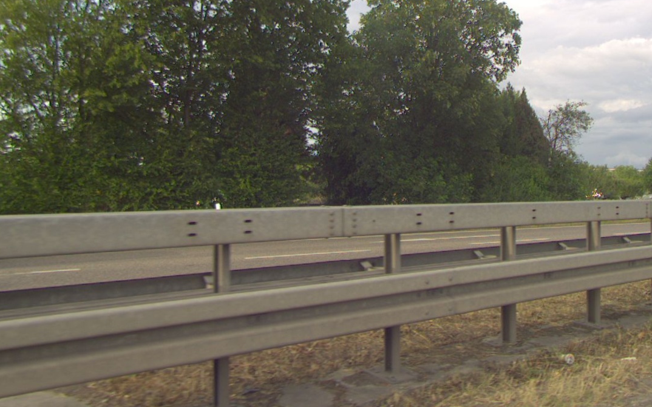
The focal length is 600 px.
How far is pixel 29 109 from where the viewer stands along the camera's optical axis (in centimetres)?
1746

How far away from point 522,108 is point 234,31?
24.0 m

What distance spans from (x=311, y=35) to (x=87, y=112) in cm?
746

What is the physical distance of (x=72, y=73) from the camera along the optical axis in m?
15.7

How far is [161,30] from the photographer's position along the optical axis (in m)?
16.2

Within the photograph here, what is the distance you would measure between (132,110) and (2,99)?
12.1 feet

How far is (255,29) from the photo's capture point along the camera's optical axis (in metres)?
18.2

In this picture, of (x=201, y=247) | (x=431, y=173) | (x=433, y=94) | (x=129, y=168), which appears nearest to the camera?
(x=201, y=247)

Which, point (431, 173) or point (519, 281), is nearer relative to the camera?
point (519, 281)

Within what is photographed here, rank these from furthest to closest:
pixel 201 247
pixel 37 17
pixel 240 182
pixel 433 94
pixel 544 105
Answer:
pixel 544 105 > pixel 433 94 > pixel 240 182 > pixel 37 17 > pixel 201 247

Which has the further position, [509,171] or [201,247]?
[509,171]

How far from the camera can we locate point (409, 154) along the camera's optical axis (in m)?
23.5

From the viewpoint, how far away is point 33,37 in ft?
52.0

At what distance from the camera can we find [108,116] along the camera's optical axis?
17.1 m

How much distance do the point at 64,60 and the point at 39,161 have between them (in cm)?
352

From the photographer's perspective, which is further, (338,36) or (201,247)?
(338,36)

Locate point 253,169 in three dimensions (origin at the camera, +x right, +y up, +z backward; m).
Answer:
(-2.37, 1.08, -19.57)

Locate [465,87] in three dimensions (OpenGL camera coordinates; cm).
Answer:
(530, 425, -2229)

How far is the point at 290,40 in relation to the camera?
18.1 metres

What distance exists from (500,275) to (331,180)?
25317 mm

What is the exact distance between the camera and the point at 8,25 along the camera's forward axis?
15616mm

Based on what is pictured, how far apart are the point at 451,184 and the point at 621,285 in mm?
16803

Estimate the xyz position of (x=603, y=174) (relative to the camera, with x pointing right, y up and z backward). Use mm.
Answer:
(33688, 3423, -71758)
